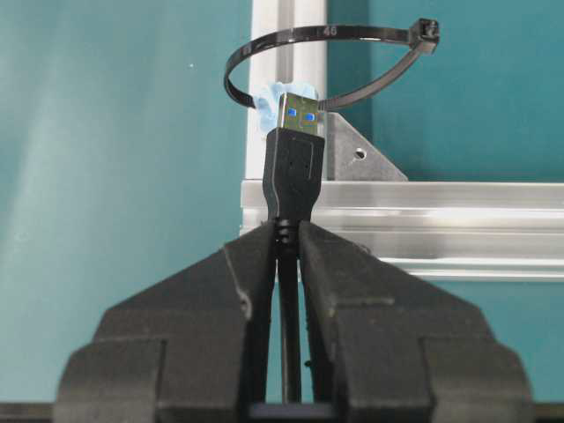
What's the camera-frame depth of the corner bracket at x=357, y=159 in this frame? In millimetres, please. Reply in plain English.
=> From where the picture was taken, the corner bracket at x=357, y=159 is about 205 mm away.
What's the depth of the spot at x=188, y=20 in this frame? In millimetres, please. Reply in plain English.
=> From where the picture was taken, the spot at x=188, y=20 is about 258 mm away.
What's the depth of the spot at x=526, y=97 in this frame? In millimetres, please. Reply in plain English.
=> From where the picture was taken, the spot at x=526, y=97 is about 238 mm away.
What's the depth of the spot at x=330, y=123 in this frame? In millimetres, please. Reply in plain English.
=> From where the picture was taken, the spot at x=330, y=123 is about 208 mm away.
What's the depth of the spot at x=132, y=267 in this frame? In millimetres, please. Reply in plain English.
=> From where the picture was taken, the spot at x=132, y=267 is about 221 mm away.
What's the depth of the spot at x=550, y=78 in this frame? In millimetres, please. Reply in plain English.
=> From where the picture was taken, the spot at x=550, y=78 is about 241 mm away.
